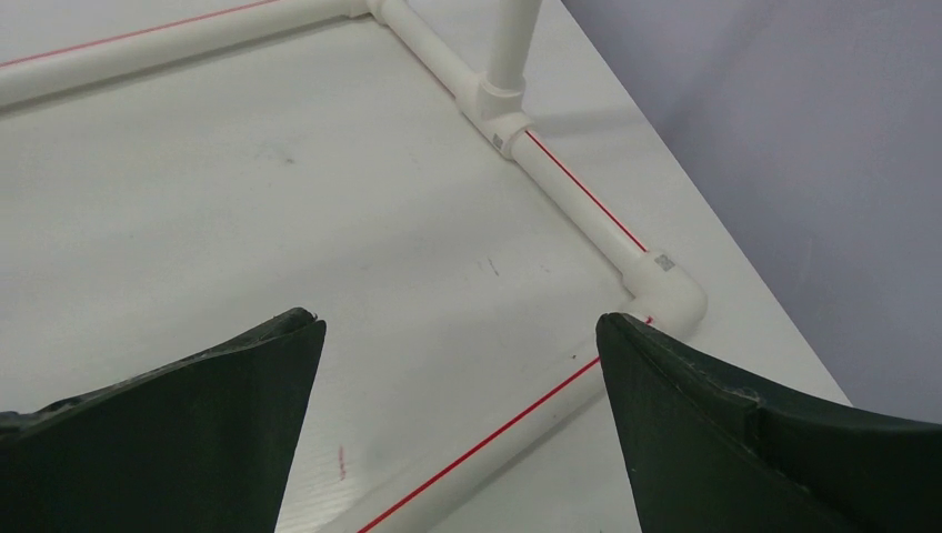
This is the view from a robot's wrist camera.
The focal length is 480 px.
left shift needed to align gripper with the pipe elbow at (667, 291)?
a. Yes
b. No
b

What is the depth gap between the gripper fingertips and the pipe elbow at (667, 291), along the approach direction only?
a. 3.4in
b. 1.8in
a

